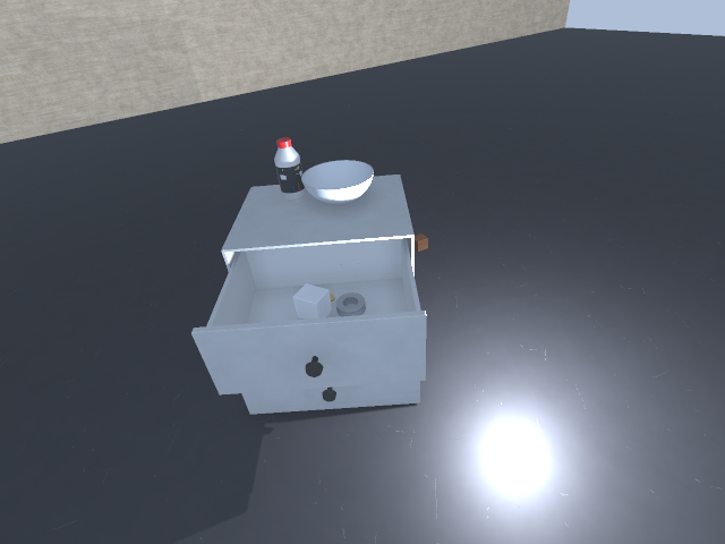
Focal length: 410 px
depth of the bowl at (338,178): 957 millimetres
distance camera to the bottle at (289,170): 891 millimetres
the bowl at (338,178) to the bottle at (289,170) straight line: 121 millimetres
the block at (313,302) camera distance: 785 millimetres
point (355,342) vs point (308,405) nearer camera: point (355,342)
